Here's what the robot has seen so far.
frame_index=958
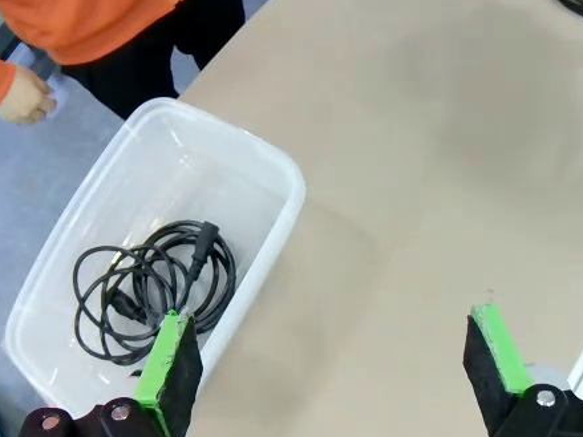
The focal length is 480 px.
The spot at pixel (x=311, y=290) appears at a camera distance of 21.0 inches.
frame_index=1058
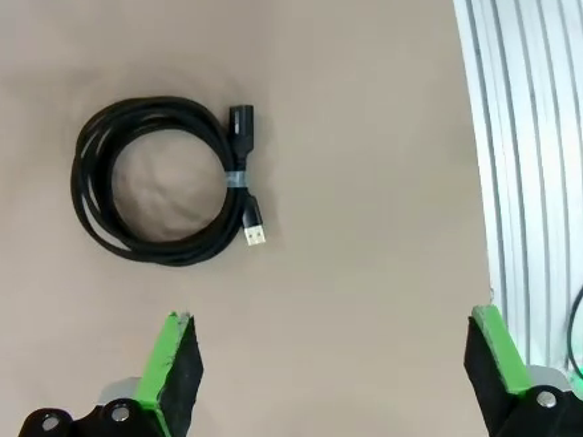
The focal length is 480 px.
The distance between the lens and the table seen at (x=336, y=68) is 13.0 inches.
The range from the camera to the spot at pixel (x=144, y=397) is 4.1 inches.
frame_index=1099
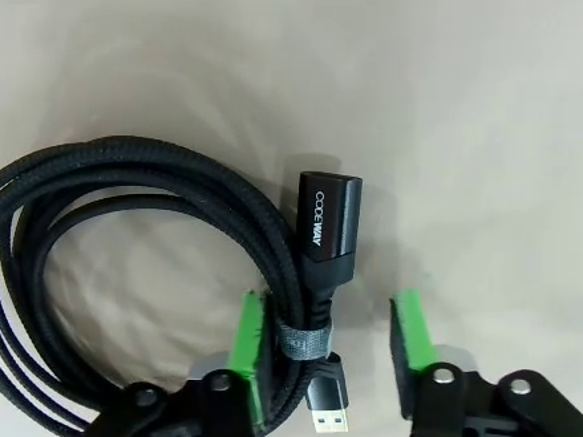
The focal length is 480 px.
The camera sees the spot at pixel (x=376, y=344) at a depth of 6.6 inches.
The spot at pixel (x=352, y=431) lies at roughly 7.3 inches from the camera.
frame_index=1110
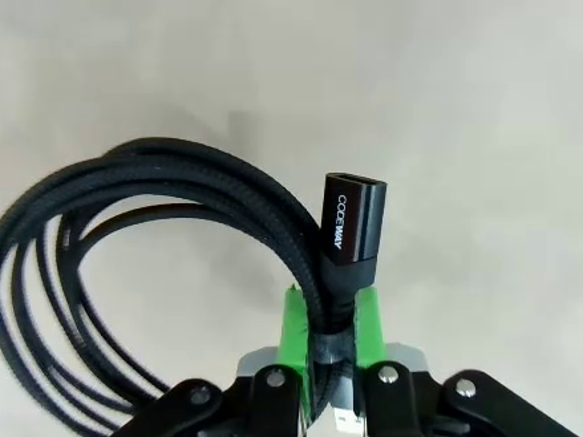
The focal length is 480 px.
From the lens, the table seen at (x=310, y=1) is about 7.6 inches away.
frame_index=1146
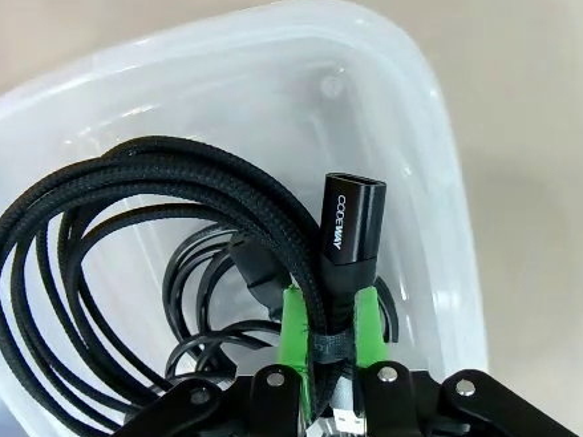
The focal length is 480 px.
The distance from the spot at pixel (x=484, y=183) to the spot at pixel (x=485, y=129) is 1.2 inches.
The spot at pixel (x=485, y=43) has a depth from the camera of 8.2 inches.
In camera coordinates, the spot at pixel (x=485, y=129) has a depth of 8.9 inches.
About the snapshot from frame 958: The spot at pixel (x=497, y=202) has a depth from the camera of 20.8 inches.
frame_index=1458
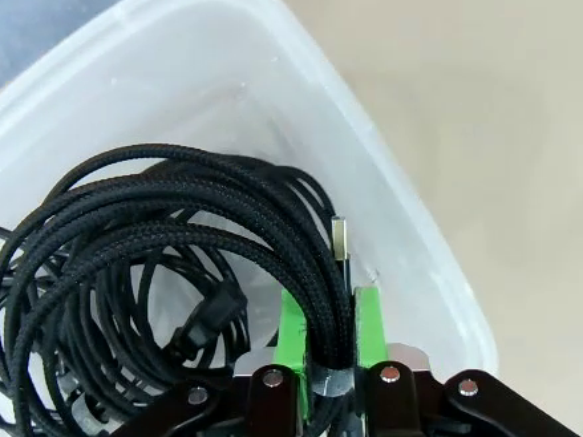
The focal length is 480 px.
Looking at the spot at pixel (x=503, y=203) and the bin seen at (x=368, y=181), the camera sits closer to the bin seen at (x=368, y=181).
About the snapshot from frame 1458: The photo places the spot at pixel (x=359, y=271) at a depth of 10.9 inches.
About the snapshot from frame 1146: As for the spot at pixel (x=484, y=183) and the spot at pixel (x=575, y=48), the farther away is the spot at pixel (x=484, y=183).
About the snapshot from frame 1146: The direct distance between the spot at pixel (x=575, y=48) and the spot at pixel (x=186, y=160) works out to 7.7 inches.
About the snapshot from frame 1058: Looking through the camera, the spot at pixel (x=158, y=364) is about 4.7 inches away.
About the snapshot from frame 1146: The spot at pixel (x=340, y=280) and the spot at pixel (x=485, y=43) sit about 5.8 inches from each other.
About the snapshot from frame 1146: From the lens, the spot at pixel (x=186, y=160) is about 5.3 inches away.
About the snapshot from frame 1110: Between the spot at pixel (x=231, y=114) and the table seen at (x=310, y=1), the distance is 2.4 inches.
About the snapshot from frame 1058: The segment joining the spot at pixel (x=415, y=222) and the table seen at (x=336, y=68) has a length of 5.0 inches.
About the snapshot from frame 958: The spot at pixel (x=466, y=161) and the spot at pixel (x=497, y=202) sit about 2.5 inches from each other.
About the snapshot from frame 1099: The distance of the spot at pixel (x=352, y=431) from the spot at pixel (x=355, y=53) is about 5.7 inches.
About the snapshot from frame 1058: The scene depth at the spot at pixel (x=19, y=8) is 12.5 inches.
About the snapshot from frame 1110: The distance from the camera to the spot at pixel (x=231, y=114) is 8.2 inches.
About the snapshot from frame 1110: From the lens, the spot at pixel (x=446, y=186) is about 8.6 inches away.
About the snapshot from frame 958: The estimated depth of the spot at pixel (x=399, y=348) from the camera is 19.7 inches.
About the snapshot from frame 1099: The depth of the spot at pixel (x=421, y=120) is 5.4 inches.
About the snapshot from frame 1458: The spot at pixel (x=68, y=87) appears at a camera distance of 6.9 inches.
